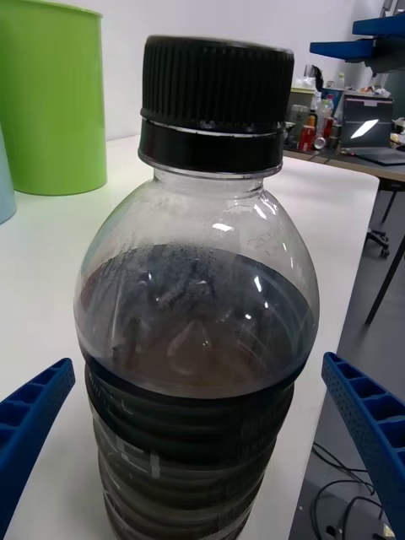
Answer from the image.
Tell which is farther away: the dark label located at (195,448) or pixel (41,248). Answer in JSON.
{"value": "pixel (41,248)"}
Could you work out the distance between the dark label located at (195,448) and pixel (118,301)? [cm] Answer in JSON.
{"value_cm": 4.3}
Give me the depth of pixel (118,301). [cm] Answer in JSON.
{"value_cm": 7.7}
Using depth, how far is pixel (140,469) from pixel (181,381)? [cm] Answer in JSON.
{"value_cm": 4.2}
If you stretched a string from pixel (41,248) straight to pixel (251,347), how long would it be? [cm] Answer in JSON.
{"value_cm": 32.7}
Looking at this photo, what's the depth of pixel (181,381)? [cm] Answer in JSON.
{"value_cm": 7.3}
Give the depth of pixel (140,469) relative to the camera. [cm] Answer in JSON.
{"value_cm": 9.5}
